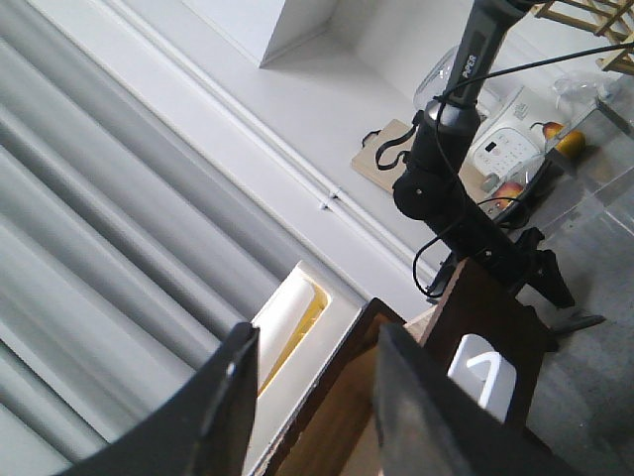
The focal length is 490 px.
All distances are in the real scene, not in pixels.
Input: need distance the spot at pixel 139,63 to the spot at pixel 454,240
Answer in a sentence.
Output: The distance separating the spot at pixel 139,63 and the spot at pixel 454,240 is roughly 3.4ft.
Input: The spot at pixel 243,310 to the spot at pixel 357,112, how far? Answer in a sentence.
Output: The real-world distance between the spot at pixel 243,310 and the spot at pixel 357,112 is approximately 2.5ft.
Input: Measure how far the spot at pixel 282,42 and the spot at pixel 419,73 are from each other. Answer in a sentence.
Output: The direct distance between the spot at pixel 282,42 and the spot at pixel 419,73 works out to 1.5ft.
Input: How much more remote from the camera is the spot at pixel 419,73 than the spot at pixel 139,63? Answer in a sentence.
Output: The spot at pixel 419,73 sits deeper in the scene than the spot at pixel 139,63, by 1.2ft.
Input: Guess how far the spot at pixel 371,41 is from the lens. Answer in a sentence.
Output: The spot at pixel 371,41 sits 5.3ft from the camera.
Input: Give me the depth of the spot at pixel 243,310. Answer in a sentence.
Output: From the viewpoint of this photo, the spot at pixel 243,310 is 3.3ft away.
